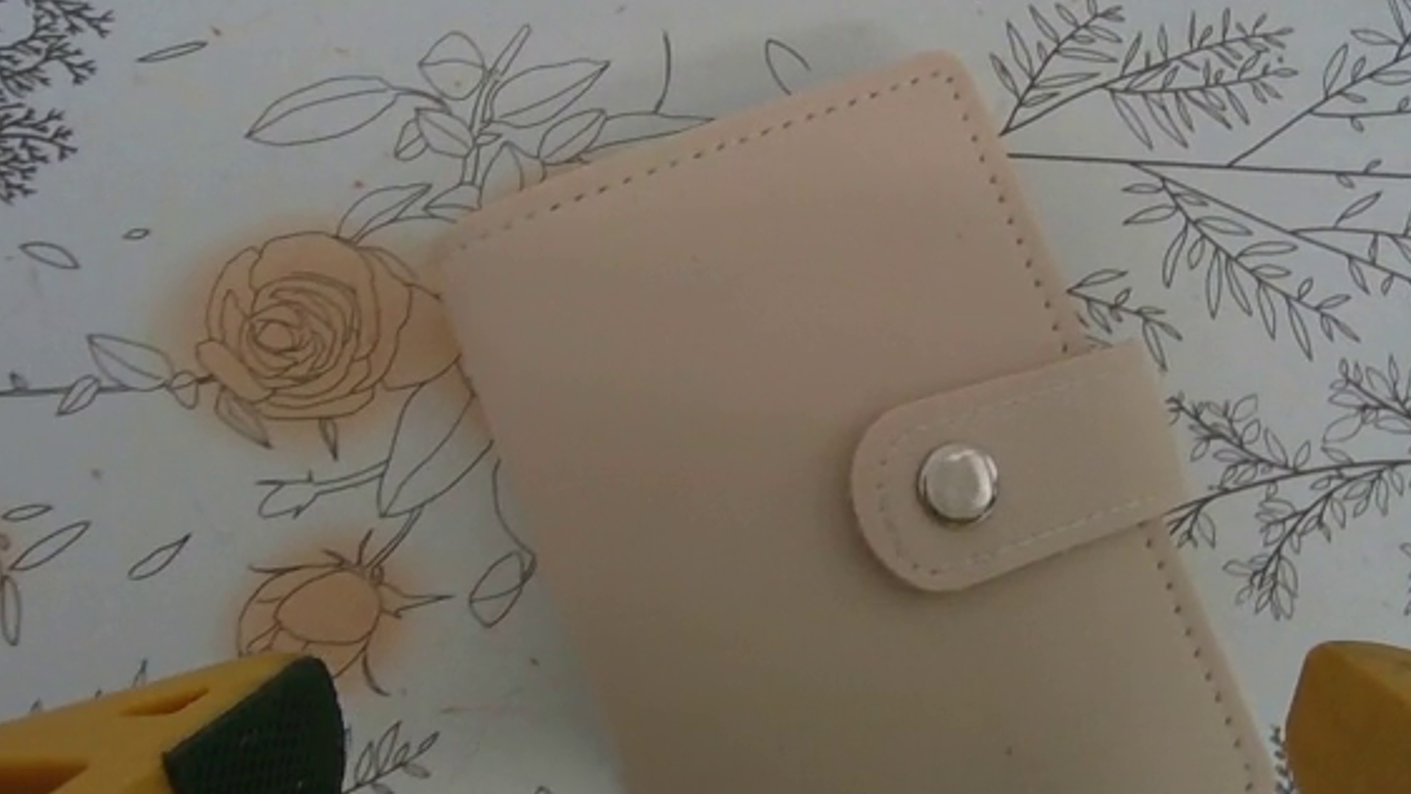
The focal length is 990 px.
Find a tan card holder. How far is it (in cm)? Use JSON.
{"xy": [769, 342], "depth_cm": 11.7}
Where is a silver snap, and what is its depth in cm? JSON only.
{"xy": [960, 481], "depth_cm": 11.2}
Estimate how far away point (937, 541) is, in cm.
11.2
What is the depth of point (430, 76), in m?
0.141
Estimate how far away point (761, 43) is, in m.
0.146
